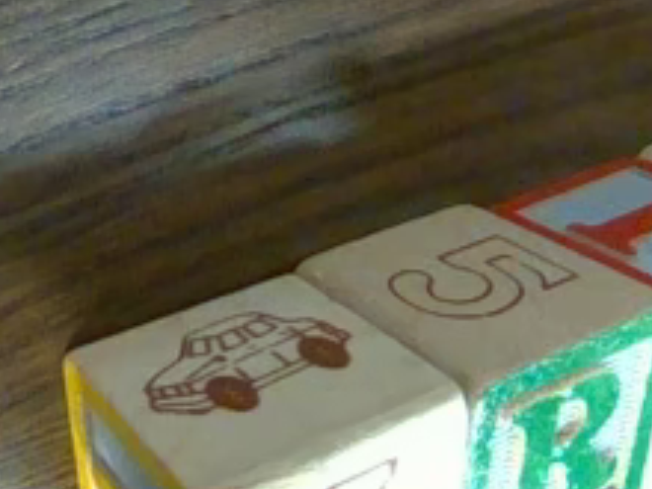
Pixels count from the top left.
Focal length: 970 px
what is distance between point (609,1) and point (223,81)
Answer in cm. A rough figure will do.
My estimate is 6 cm.
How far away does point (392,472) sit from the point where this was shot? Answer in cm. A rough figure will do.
That's 9 cm.
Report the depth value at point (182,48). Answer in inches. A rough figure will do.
It's 4 in away.
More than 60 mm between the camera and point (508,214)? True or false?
True
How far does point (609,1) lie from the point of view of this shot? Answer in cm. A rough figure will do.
Its depth is about 13 cm.
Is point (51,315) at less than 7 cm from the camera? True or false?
False
